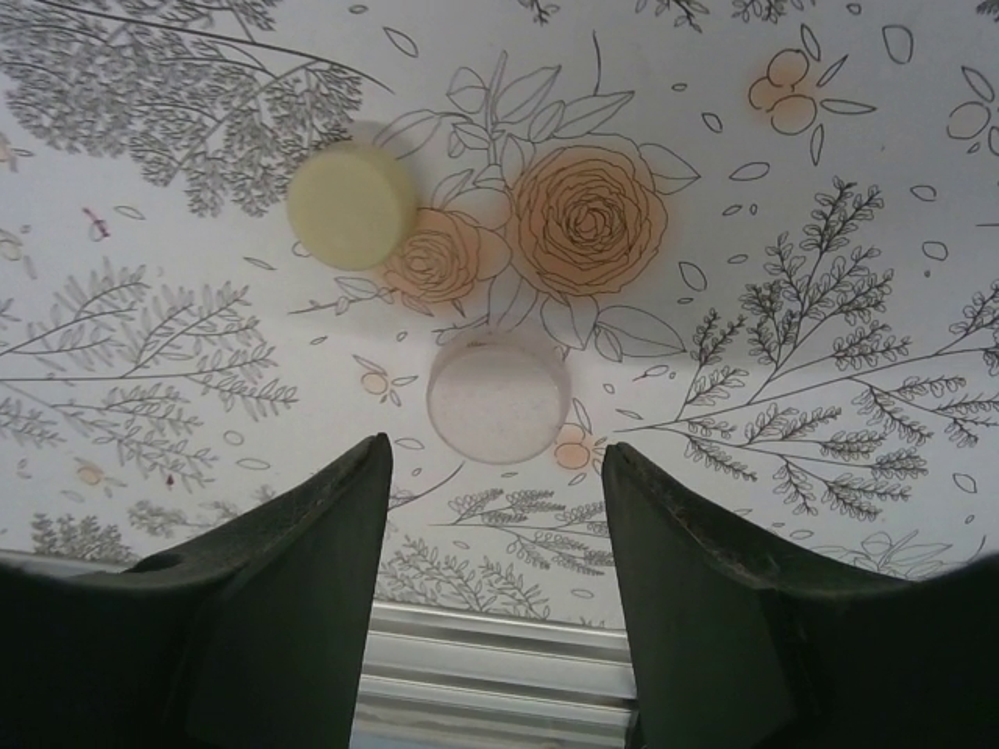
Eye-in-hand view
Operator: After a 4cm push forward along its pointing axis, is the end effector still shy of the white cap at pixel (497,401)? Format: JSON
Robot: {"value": false}
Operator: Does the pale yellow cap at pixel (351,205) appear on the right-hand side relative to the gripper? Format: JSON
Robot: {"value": false}
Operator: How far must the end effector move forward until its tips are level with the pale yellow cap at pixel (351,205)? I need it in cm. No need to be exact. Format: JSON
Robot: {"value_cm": 4}
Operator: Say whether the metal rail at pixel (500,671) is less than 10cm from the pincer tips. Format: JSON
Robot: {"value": false}
